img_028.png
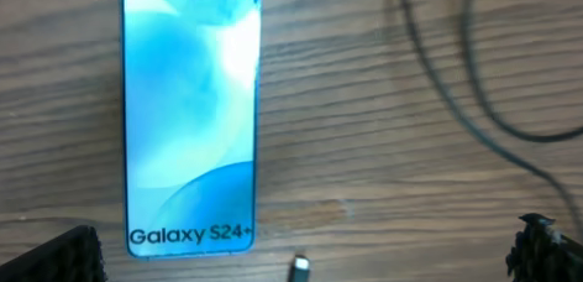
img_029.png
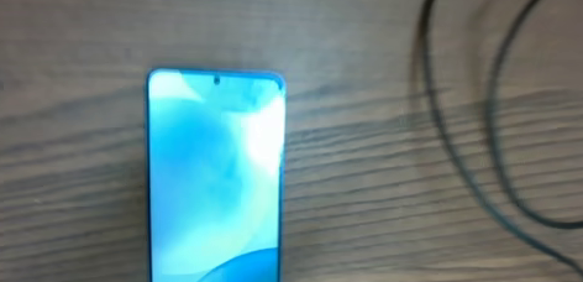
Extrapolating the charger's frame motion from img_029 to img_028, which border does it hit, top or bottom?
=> top
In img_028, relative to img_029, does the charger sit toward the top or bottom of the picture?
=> top
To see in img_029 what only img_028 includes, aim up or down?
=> down
